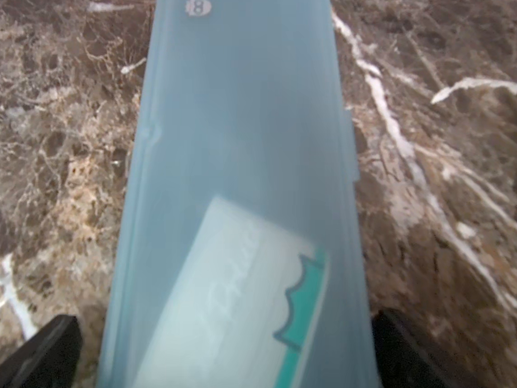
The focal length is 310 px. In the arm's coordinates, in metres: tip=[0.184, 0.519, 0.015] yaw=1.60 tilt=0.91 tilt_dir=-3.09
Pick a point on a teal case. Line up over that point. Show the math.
Teal case: at (237, 334)
Spot straight below the gripper: (221, 332)
Offset right in the picture ≈ 0.005 m
Offset up in the picture ≈ 0.001 m
Picture right, in the arm's axes = (cos(yaw), sin(yaw)) = (cos(1.60), sin(1.60)) = (-0.029, 1.000)
Picture up, in the arm's axes = (-sin(yaw), cos(yaw)) = (-1.000, -0.029)
Move = offset right * picture right + offset up * picture up = 0.005 * (-0.029, 1.000) + 0.001 * (-1.000, -0.029) = (-0.001, 0.005) m
New position = tip + move = (0.184, 0.519) + (-0.001, 0.005) = (0.183, 0.524) m
Length of the move = sqrt((-0.001)^2 + 0.005^2) = 0.005 m
Lined up before moving (within 0.02 m)? 0.005 < 0.02, so yes
